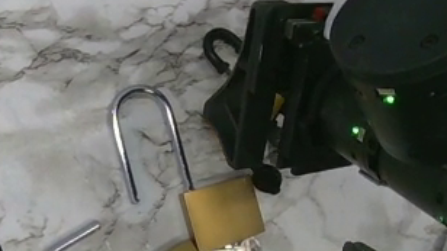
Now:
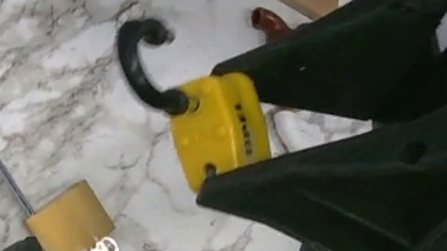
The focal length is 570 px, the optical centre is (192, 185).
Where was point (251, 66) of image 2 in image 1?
moved
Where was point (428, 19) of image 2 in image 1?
moved
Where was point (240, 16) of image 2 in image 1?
hidden
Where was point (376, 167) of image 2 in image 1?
moved
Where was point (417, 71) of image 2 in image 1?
moved
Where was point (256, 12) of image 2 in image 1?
out of view
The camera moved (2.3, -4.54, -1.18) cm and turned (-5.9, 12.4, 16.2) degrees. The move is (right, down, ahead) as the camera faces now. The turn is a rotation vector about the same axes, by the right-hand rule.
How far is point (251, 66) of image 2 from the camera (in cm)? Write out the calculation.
In image 1: it moved, so can't triangulate
Depth by eye: about 23.6 cm
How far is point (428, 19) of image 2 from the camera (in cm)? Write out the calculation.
In image 1: it moved, so can't triangulate
Depth by eye: about 21.3 cm
